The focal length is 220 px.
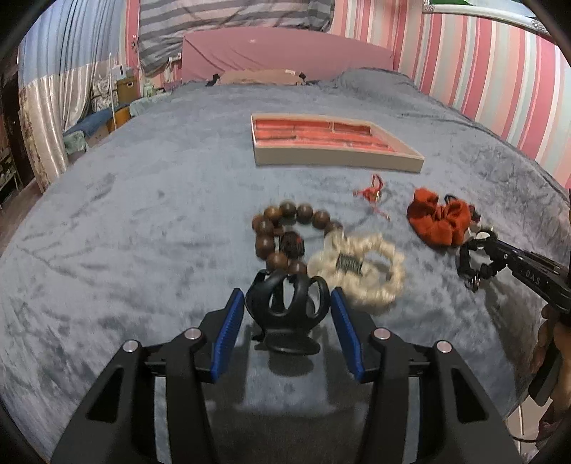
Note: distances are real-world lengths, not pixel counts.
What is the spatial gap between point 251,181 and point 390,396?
11.39 inches

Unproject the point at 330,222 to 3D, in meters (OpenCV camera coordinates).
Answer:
(0.047, -0.013, 0.228)

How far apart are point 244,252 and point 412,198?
26.6 centimetres

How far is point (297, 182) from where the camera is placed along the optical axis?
11.74 inches

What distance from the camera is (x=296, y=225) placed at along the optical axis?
238mm

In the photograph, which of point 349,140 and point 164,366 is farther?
point 349,140

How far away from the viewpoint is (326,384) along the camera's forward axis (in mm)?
121

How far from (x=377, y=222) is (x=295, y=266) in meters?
0.13

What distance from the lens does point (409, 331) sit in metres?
0.14

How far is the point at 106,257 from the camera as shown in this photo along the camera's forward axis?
0.18m

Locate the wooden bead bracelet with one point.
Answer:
(286, 232)

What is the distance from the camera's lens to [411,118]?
772 millimetres

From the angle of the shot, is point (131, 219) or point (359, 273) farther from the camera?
point (131, 219)

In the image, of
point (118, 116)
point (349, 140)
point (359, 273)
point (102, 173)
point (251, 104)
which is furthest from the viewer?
point (118, 116)

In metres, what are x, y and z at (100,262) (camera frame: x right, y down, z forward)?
(-0.201, 0.030, 0.172)

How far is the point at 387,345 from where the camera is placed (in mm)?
66

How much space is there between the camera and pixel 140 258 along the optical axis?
186 millimetres

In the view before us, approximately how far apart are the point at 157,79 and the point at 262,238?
2.28 metres
